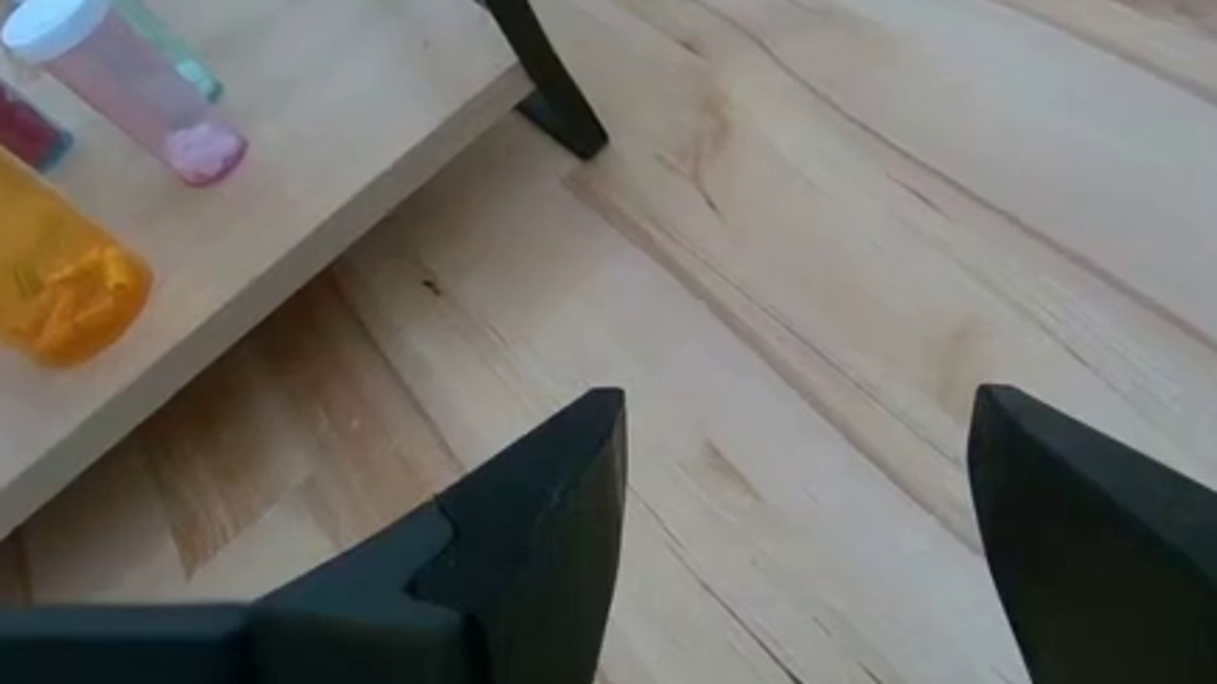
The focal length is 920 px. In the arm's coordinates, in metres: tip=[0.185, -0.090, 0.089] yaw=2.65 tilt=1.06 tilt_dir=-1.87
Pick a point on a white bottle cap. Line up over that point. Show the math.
White bottle cap: at (54, 18)
Going straight down, the gripper lands at: (925, 655)
Gap right in the picture ≈ -0.187 m
Gap up in the picture ≈ 0.145 m
Picture right, in the arm's axes = (cos(yaw), sin(yaw)) = (cos(2.65), sin(2.65)) = (-0.882, 0.472)
Picture up, in the arm's axes = (-sin(yaw), cos(yaw)) = (-0.472, -0.882)
Move = gap right * picture right + gap up * picture up = -0.187 * (-0.882, 0.472) + 0.145 * (-0.472, -0.882) = (0.096, -0.216) m
Goal = tip + move = (0.185, -0.090) + (0.096, -0.216) = (0.281, -0.306) m
Distance to move = sqrt(0.096^2 + (-0.216)^2) = 0.236 m
Lined up to begin with (within 0.02 m)? 0.236 >= 0.02, so no
